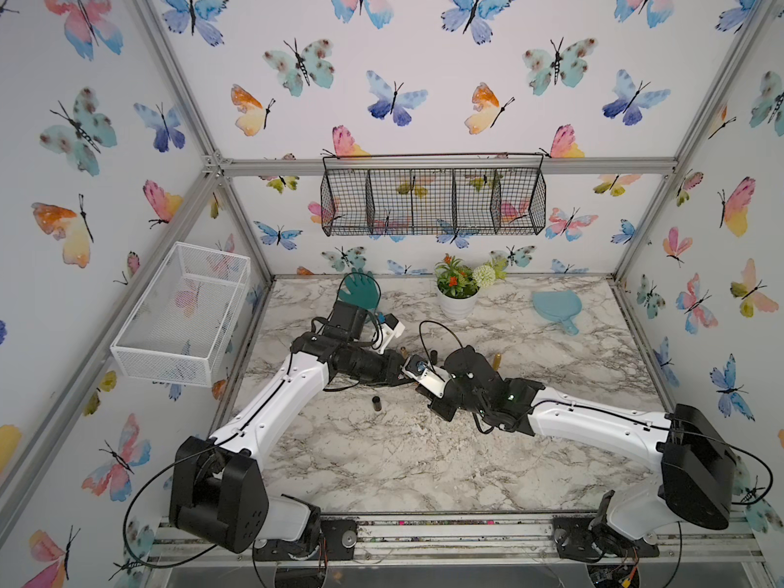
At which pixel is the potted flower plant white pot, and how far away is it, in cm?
(458, 285), 100.5 cm
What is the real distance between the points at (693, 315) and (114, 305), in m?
1.252
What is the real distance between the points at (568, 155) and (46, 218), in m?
1.060
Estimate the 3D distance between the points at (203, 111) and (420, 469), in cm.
97.7
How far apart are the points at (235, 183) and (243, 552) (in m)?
0.907
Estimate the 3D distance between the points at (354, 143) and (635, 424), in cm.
85.8
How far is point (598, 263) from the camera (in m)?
1.240
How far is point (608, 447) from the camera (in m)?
0.502
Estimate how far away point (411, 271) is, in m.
1.270
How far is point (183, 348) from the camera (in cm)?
87.6
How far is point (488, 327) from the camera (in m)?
1.100
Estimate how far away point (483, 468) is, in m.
0.849
